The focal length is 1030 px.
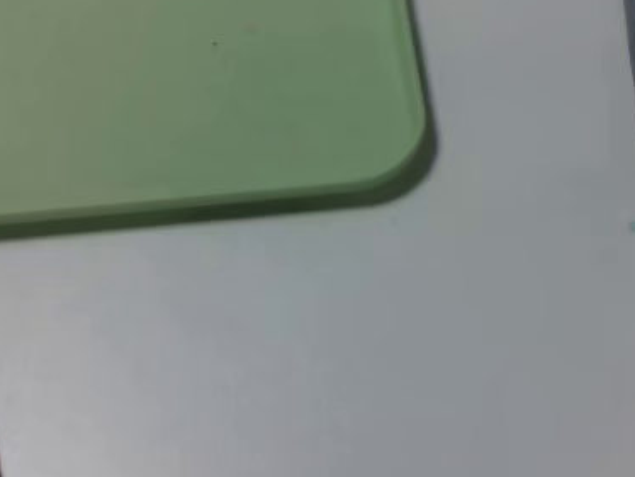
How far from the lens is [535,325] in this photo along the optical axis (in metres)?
0.388

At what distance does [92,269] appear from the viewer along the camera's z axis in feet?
1.329

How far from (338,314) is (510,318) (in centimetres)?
6.5

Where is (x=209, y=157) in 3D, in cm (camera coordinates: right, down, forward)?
(-4.4, -3.4, 42.7)

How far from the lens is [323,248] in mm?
406

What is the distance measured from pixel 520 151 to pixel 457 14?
0.079 m

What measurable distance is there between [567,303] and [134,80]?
206 mm

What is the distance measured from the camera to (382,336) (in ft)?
1.271

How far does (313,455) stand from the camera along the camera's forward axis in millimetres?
366

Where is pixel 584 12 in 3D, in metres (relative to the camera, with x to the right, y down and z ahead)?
(0.122, -0.103, 0.463)

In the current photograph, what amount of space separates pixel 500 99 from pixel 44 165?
0.630 feet

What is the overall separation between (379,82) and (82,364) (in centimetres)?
17.0

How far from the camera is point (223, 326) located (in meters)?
0.391

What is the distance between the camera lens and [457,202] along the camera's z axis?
1.363ft

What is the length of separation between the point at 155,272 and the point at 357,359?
3.38 inches

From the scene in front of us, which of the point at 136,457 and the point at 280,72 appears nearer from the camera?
the point at 136,457

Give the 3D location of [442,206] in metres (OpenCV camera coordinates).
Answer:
(0.051, -0.013, 0.415)

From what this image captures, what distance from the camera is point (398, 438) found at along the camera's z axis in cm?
36.8

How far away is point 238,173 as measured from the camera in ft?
1.386

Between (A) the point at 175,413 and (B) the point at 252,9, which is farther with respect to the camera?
(B) the point at 252,9
